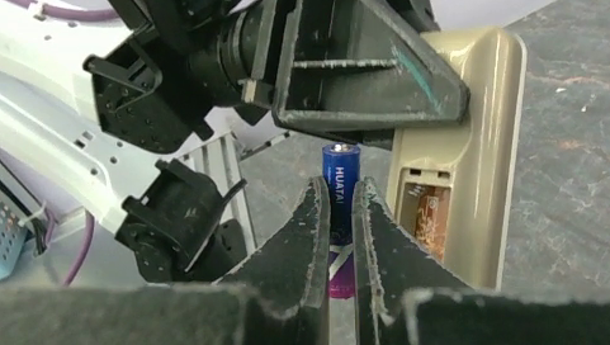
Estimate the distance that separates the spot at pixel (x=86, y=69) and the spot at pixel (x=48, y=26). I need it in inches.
around 1.9in
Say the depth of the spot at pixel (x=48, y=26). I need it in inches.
around 14.6in
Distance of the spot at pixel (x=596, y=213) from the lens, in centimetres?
around 45.3cm
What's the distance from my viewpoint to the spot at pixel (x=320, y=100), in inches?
around 9.2in
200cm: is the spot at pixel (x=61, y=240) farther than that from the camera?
nope
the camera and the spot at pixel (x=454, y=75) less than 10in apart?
yep
